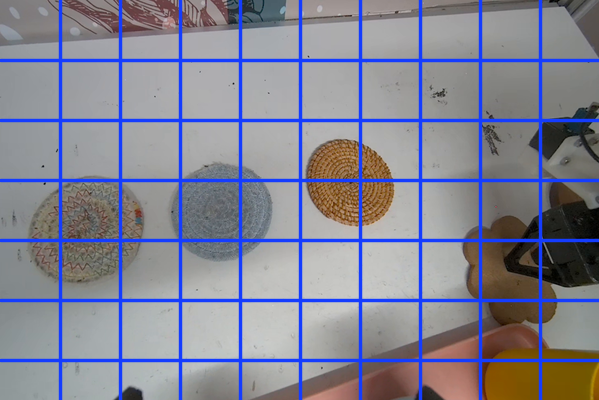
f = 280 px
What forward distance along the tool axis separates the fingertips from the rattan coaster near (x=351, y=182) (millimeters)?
266 mm
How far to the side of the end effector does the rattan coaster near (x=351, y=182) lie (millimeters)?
right by 91 mm
